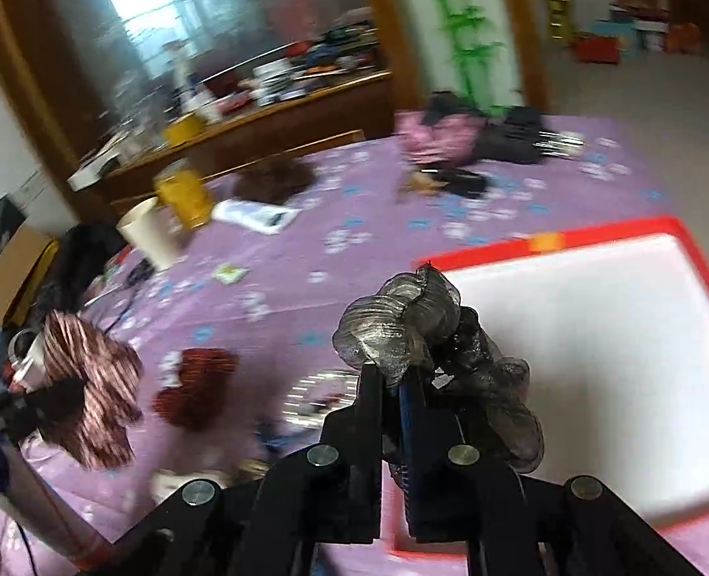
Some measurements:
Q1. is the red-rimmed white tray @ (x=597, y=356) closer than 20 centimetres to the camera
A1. no

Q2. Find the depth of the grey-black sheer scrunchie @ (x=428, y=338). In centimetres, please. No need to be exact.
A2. 14 centimetres

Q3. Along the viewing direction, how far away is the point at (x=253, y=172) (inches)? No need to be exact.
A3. 24 inches

